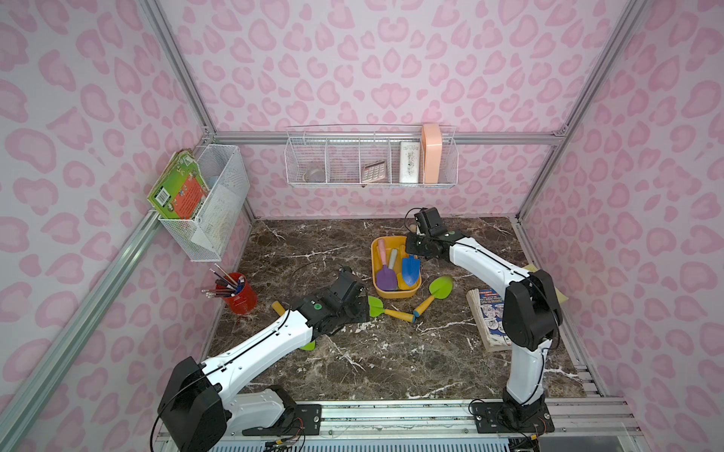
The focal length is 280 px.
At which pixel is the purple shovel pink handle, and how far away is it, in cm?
(387, 279), 101.6 cm
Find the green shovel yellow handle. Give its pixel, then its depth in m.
(440, 287), 1.013 m
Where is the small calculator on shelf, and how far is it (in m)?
(376, 171), 0.960 m
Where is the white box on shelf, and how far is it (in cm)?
(409, 151), 93.6 cm
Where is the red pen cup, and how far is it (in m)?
(241, 297), 0.885 m
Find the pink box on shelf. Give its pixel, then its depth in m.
(433, 140), 0.828 m
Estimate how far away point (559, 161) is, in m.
1.03
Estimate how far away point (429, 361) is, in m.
0.85
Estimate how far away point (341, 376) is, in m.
0.82
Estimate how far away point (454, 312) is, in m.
0.95
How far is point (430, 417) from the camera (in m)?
0.76
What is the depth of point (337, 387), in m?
0.81
